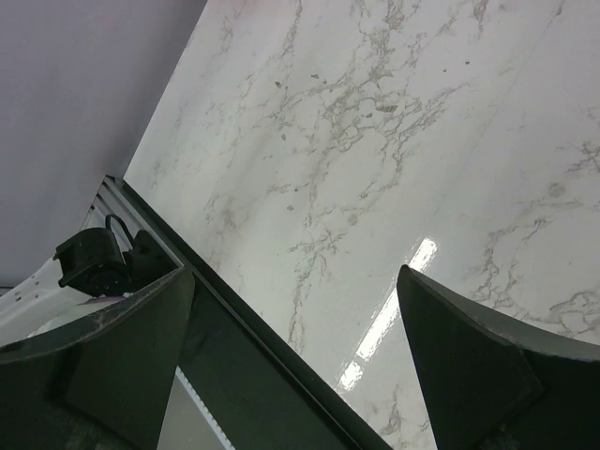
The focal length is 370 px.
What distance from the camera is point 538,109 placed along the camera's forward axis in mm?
332

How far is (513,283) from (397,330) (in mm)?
115

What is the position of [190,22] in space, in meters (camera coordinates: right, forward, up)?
(-0.221, 0.745, 0.416)

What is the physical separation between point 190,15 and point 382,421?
787mm

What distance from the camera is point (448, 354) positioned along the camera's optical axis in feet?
0.331

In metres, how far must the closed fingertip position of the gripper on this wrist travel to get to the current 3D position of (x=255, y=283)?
0.347

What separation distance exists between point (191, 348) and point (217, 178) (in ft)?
0.839

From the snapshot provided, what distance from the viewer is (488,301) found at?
0.326m

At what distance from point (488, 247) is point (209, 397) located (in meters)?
0.394

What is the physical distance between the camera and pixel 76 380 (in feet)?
0.238

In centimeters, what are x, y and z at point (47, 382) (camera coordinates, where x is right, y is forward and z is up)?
(-4.5, 6.4, -2.8)

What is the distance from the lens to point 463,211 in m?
0.353

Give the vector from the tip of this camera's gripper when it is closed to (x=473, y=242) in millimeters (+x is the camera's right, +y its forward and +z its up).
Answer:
(167, 193, 5)

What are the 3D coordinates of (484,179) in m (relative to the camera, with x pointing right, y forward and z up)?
(0.177, 0.348, 0.044)

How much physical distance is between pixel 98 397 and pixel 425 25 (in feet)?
1.537

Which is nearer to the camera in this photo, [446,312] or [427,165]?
[446,312]

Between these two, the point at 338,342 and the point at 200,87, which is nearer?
the point at 338,342

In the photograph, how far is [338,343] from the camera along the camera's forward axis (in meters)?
0.402

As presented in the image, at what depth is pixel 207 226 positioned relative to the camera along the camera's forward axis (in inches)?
22.20

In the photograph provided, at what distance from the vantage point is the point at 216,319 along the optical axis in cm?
51.1

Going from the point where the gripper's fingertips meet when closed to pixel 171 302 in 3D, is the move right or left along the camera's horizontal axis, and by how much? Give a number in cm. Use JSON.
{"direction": "left", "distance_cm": 4.2}

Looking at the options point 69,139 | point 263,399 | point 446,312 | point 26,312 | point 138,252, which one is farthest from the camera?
point 69,139

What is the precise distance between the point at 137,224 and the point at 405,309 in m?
0.633

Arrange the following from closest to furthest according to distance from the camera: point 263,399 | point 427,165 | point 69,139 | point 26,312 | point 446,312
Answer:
1. point 446,312
2. point 427,165
3. point 263,399
4. point 26,312
5. point 69,139

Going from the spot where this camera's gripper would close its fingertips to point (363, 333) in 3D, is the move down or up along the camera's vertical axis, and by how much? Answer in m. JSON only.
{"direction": "down", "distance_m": 0.093}

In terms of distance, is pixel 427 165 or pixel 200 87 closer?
pixel 427 165

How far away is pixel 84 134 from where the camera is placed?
71.3 centimetres
